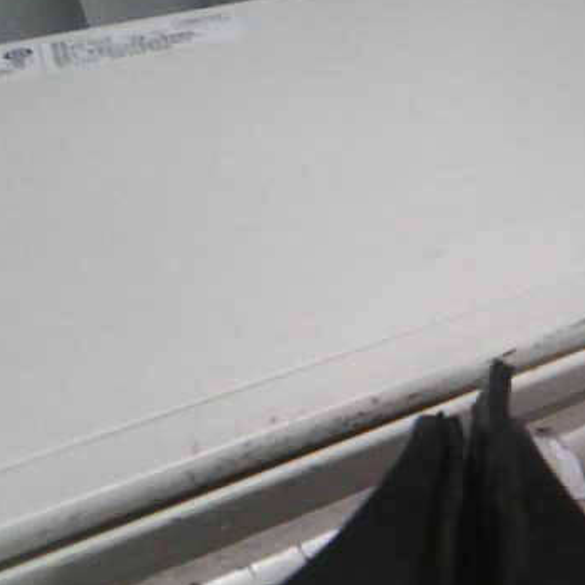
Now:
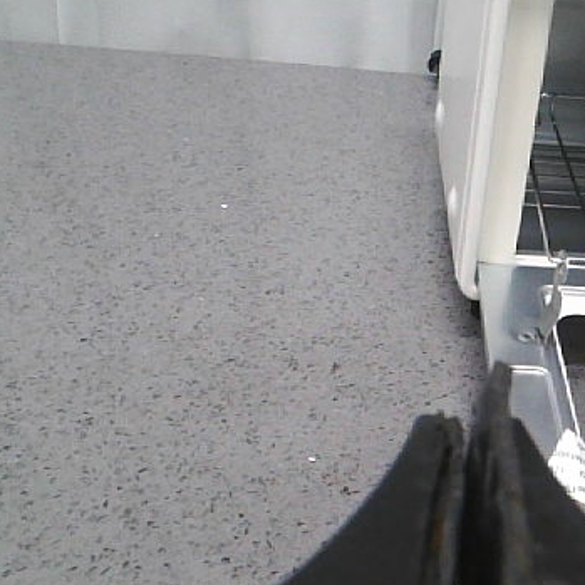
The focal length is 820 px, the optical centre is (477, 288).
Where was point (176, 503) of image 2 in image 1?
out of view
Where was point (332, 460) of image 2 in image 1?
out of view
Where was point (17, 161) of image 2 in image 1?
out of view
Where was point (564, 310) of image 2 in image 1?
out of view
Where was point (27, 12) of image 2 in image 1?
out of view
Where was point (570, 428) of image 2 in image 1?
out of view
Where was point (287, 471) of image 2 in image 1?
out of view
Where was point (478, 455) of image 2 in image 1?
on the gripper
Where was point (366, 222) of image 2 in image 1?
out of view
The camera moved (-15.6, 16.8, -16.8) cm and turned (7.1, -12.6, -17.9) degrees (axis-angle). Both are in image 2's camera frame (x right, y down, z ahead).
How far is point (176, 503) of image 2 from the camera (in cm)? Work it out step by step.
Match in image 1: out of view, so can't triangulate
Depth by eye ≈ 30.3 cm
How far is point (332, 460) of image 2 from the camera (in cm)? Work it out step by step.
Match in image 1: out of view, so can't triangulate
Depth by eye ≈ 32.9 cm
